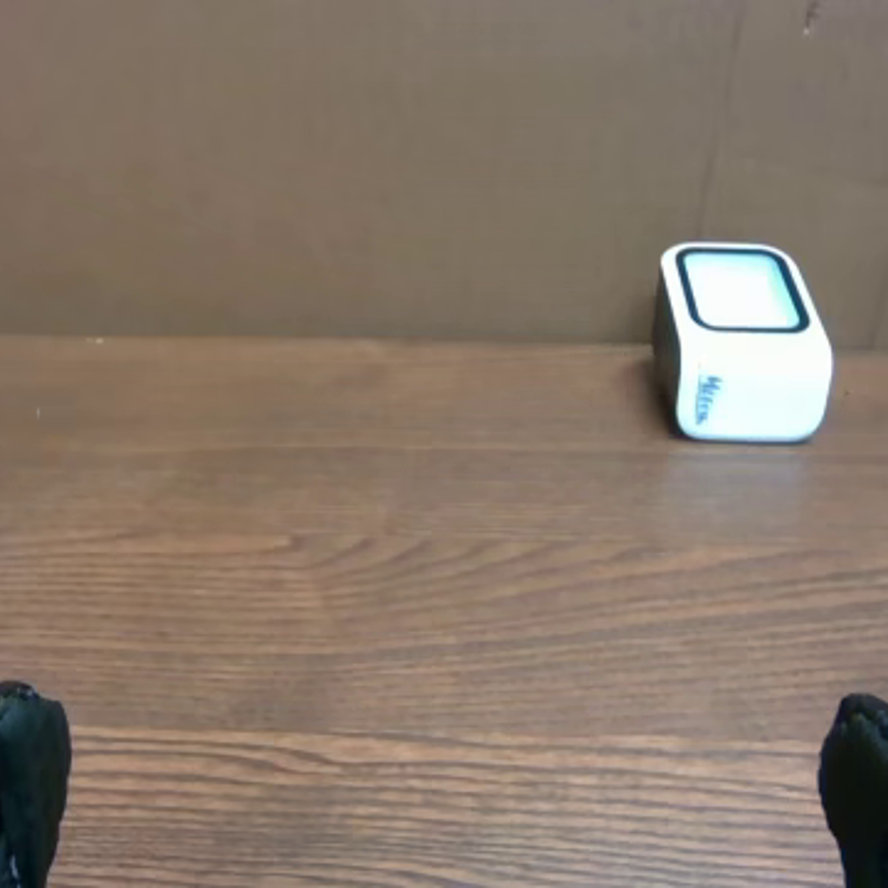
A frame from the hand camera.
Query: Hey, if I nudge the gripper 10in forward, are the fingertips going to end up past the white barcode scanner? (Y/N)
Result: N
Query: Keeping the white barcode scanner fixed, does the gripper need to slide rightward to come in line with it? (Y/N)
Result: Y
